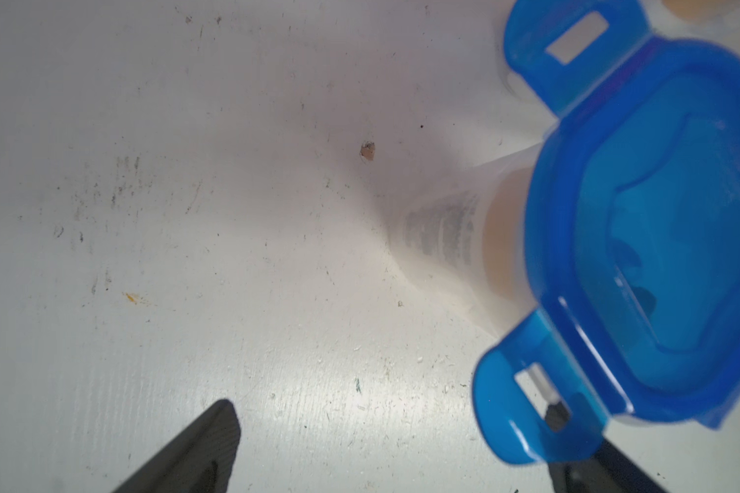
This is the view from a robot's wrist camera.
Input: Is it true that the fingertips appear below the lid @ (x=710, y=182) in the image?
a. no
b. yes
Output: b
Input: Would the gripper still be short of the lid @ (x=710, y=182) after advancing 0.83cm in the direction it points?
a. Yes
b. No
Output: a
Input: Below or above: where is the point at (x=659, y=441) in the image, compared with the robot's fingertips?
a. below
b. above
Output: a
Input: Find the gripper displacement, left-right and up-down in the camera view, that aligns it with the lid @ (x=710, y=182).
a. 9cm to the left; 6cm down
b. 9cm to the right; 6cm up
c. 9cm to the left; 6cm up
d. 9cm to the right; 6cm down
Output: b
